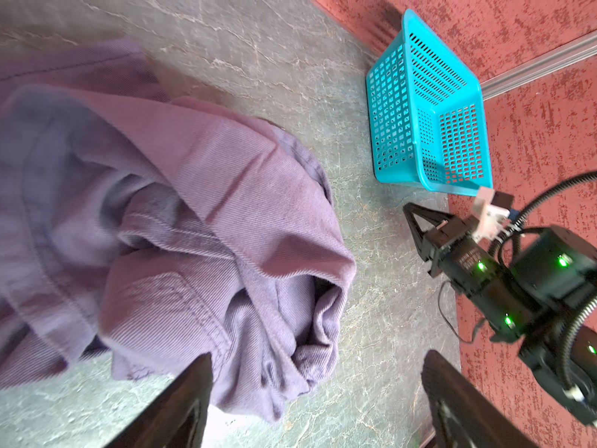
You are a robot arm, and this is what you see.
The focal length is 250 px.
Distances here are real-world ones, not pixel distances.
- pixel (510, 174) to pixel (596, 152) dist: 147 millimetres
- camera range to pixel (596, 152): 470 millimetres
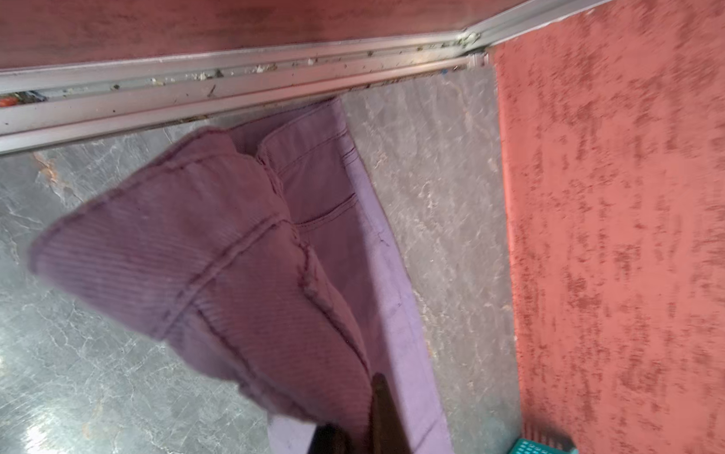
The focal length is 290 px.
- pixel (86, 159) to pixel (59, 93) dist: 74 millimetres
- camera range to pixel (86, 159): 194 millimetres
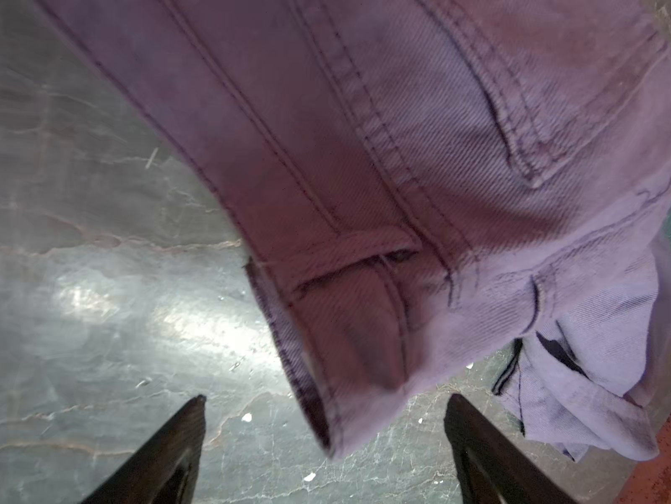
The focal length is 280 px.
- pixel (6, 103) to pixel (128, 414) dist: 141 millimetres
- camera range to pixel (486, 30): 95 millimetres
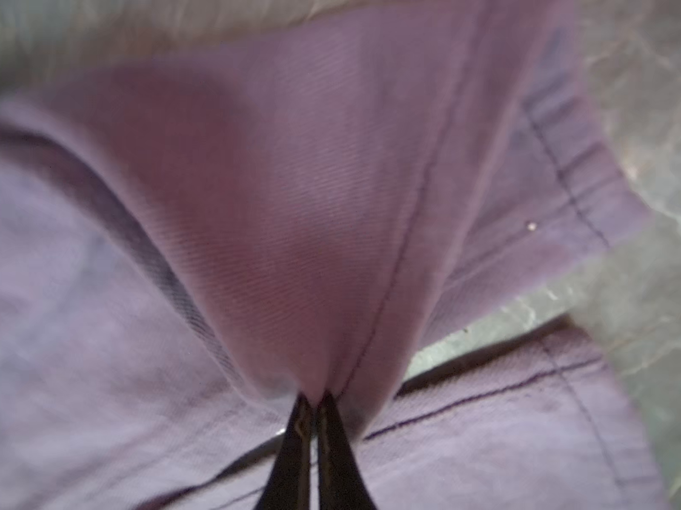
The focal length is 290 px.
- pixel (332, 130) to pixel (641, 144) dist: 93 millimetres
- camera range to pixel (114, 277): 79 millimetres
